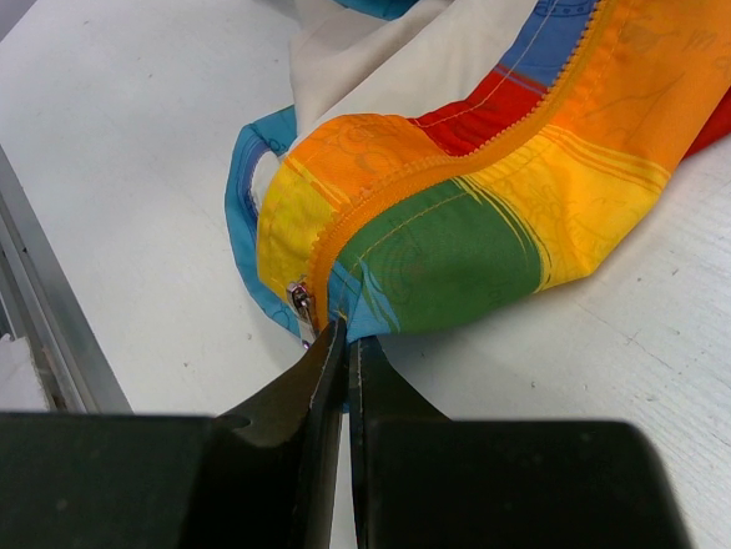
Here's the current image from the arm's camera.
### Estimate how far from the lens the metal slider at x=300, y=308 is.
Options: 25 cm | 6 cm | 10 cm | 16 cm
16 cm

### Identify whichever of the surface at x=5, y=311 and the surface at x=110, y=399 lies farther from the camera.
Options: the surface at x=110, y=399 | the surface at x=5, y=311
the surface at x=5, y=311

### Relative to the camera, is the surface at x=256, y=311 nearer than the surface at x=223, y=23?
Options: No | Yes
Yes

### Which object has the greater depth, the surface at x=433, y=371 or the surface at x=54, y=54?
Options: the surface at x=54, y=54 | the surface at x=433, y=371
the surface at x=54, y=54

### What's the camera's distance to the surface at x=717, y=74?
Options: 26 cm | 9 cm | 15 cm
15 cm

